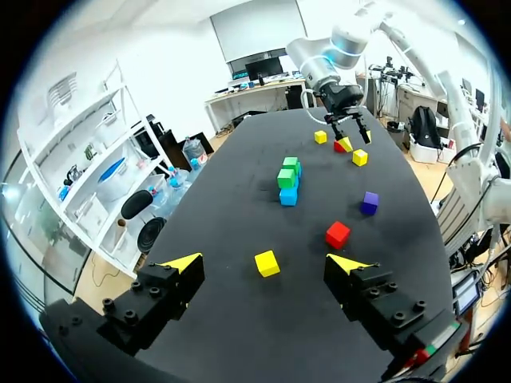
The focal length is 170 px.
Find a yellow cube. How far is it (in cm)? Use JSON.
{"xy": [267, 263], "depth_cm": 24.6}
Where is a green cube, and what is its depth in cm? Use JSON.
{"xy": [286, 177], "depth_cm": 33.4}
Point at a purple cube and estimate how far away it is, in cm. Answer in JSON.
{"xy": [370, 205], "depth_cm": 27.0}
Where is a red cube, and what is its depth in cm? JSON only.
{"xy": [338, 234], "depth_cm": 24.7}
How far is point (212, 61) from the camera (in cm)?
250.6
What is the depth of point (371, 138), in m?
0.469
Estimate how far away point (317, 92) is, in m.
0.385
